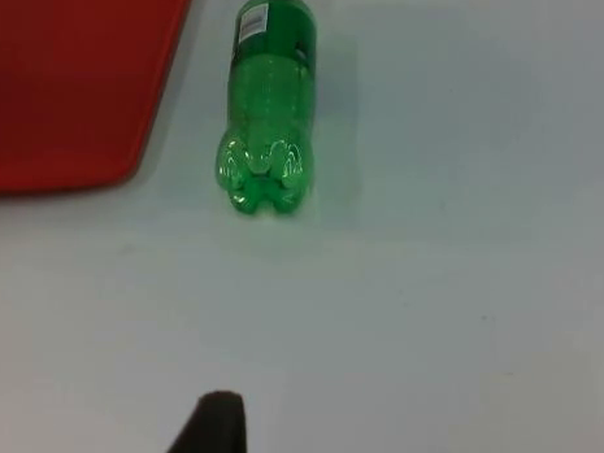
Operator: Less than 110 cm between the lens and the spot at column 251, row 121? Reply YES or NO.
Robot: YES
Operator: How far from the spot at column 346, row 390 is the spot at column 156, row 423?
Robot: Just about 10.3 cm.
Operator: Which is more close to camera, the spot at column 35, row 44 or the spot at column 368, row 168?
Robot: It looks like the spot at column 368, row 168 is nearer.
Operator: How much distance lies between the spot at column 474, row 51 and the spot at column 368, row 168, point to point?
Robot: Roughly 14.8 cm in a straight line.
Operator: How far does the spot at column 156, row 423 lie from the point of view of this shot?
Robot: 41.8 cm.
Operator: Can you tell how far the spot at column 474, row 51 is from the camera?
Robot: About 60.9 cm.
Operator: I'd like to know which is nearer the camera: the spot at column 314, row 210 or the spot at column 346, row 390.
Robot: The spot at column 346, row 390 is closest.
